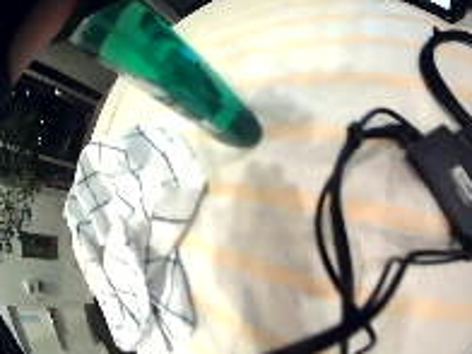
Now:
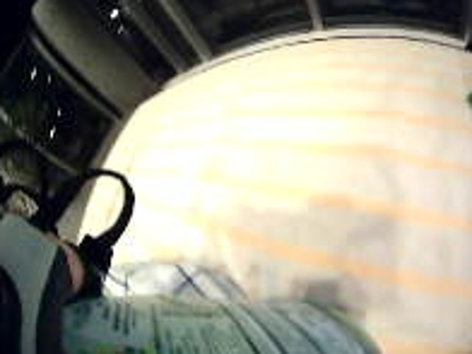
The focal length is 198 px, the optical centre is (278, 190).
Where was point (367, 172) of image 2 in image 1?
[263, 37]
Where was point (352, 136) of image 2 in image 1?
[259, 24]
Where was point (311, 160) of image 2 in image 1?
[230, 44]
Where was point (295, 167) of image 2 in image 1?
[219, 51]
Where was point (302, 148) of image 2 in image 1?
[225, 41]
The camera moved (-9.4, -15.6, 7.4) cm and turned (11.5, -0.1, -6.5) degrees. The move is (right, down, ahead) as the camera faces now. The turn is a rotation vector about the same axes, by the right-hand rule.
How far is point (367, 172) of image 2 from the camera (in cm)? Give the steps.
Match in image 1: (263, 37)
Lens distortion: too large to triangulate
Estimated depth ~ 20.0 cm
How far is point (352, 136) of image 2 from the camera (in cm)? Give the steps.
Match in image 1: (259, 24)
Lens distortion: too large to triangulate
Estimated depth ~ 22.7 cm
